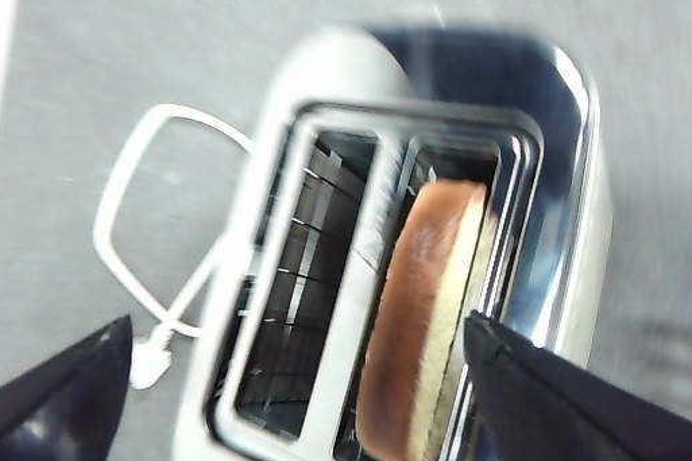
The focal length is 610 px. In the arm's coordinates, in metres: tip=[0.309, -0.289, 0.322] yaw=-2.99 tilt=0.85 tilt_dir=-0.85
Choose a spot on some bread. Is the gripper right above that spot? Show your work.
Bread: at (424, 317)
Spot straight below the gripper: (560, 388)
Gap right in the picture ≈ -0.010 m
Gap up in the picture ≈ 0.018 m
Picture right, in the arm's axes = (cos(yaw), sin(yaw)) = (cos(-2.99), sin(-2.99)) = (-0.989, -0.151)
Picture up, in the arm's axes = (-sin(yaw), cos(yaw)) = (0.151, -0.989)
Move = gap right * picture right + gap up * picture up = -0.010 * (-0.989, -0.151) + 0.018 * (0.151, -0.989) = (0.013, -0.016) m
Goal = tip + move = (0.309, -0.289) + (0.013, -0.016) = (0.322, -0.305) m
Distance to move = sqrt(0.013^2 + (-0.016)^2) = 0.021 m
Lined up (within 0.02 m)? 0.021 >= 0.02, so no
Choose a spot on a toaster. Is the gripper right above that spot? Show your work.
Toaster: at (263, 250)
Spot straight below the gripper: (560, 388)
Gap right in the picture ≈ -0.093 m
Gap up in the picture ≈ 0.059 m
Picture right, in the arm's axes = (cos(yaw), sin(yaw)) = (cos(-2.99), sin(-2.99)) = (-0.989, -0.151)
Picture up, in the arm's axes = (-sin(yaw), cos(yaw)) = (0.151, -0.989)
Move = gap right * picture right + gap up * picture up = -0.093 * (-0.989, -0.151) + 0.059 * (0.151, -0.989) = (0.101, -0.044) m
Goal = tip + move = (0.309, -0.289) + (0.101, -0.044) = (0.410, -0.333) m
Distance to move = sqrt(0.101^2 + (-0.044)^2) = 0.110 m
Lined up (within 0.02 m)? 0.110 >= 0.02, so no
